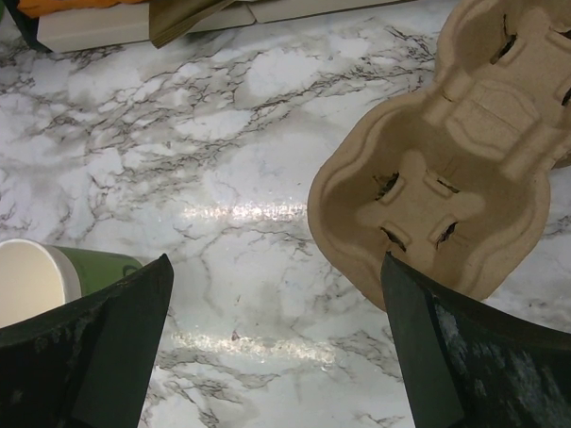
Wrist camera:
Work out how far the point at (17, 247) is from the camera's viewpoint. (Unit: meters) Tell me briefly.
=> From where the picture was taken, the point at (17, 247) is about 0.252 m away.
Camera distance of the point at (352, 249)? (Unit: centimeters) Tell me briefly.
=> The point at (352, 249) lies at roughly 19.6 cm from the camera.
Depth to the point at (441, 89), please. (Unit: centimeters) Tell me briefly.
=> The range from the camera to the point at (441, 89) is 19.3 cm.
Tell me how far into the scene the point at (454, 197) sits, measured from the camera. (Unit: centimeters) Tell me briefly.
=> The point at (454, 197) sits 21.8 cm from the camera.
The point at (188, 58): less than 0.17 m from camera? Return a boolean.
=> false
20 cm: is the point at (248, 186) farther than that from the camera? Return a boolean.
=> true
